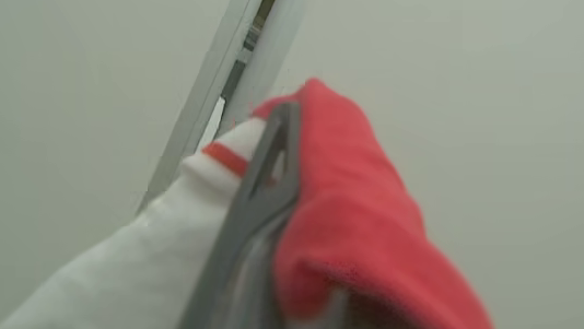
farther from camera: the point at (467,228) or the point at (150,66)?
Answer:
point at (467,228)
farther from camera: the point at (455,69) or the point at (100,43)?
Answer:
point at (455,69)
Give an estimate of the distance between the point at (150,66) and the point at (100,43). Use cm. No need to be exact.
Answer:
5
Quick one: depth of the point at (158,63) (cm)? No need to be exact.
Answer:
56
